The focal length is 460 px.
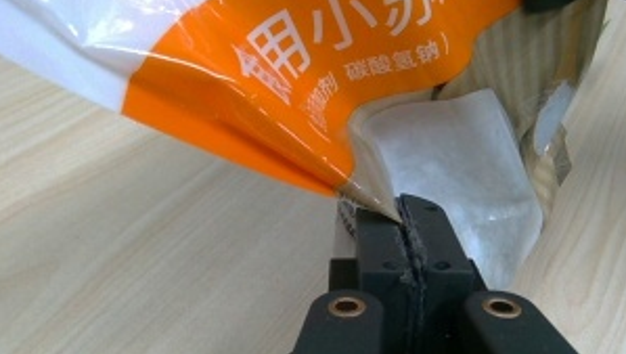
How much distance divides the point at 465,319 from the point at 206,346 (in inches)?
4.28

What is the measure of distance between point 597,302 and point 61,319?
0.200m

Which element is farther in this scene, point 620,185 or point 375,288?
point 620,185

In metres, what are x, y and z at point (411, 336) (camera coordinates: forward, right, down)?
(0.080, 0.018, 0.029)

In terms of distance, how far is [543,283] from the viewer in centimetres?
17.6

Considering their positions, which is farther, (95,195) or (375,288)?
(95,195)

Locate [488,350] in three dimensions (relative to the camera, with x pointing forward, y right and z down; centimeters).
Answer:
(5.9, 2.4, 2.4)

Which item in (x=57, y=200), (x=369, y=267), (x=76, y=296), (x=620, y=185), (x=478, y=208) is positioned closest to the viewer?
(x=369, y=267)

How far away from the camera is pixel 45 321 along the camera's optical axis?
0.510 feet

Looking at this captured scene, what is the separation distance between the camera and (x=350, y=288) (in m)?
0.087

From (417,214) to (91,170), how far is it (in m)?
0.149

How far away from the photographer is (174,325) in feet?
0.515

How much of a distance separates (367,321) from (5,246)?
0.520 ft

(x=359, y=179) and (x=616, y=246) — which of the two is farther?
(x=616, y=246)

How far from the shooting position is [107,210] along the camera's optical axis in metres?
0.185

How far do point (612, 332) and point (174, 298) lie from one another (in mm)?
167

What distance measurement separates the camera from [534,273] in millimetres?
179

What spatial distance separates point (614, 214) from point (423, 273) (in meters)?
0.175

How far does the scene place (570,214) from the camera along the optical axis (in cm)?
20.1

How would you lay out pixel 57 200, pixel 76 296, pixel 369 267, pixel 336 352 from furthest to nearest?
1. pixel 57 200
2. pixel 76 296
3. pixel 369 267
4. pixel 336 352

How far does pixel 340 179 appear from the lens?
91 millimetres

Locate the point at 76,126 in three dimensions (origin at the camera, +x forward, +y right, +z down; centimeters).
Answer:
(21.3, -10.4, -2.2)

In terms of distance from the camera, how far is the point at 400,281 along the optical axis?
7.9 cm
